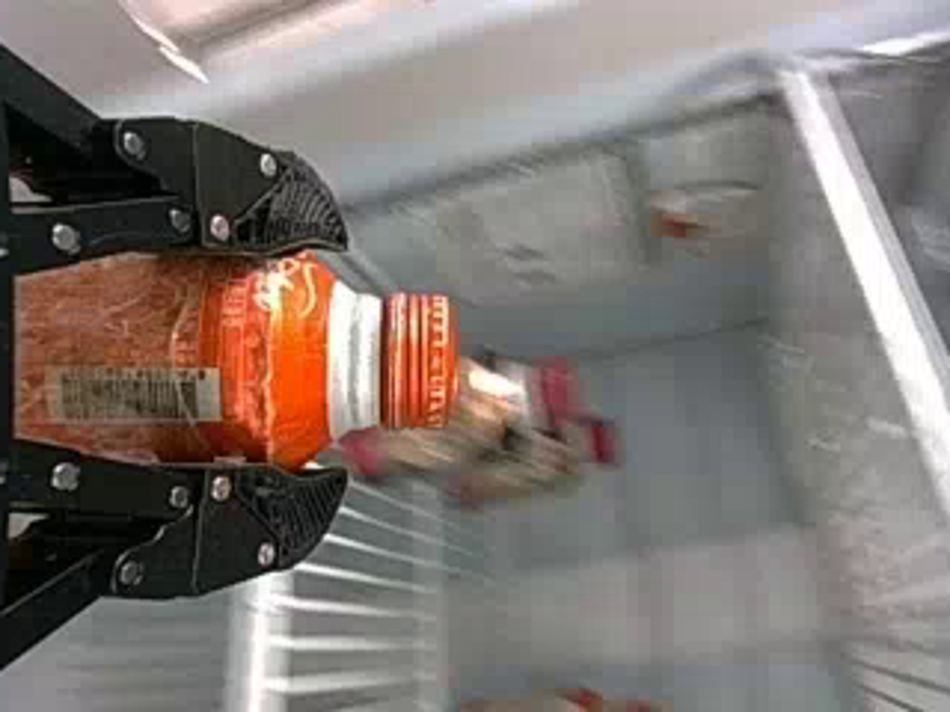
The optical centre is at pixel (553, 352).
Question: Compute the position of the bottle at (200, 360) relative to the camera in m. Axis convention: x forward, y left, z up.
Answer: (0.138, 0.076, -0.002)

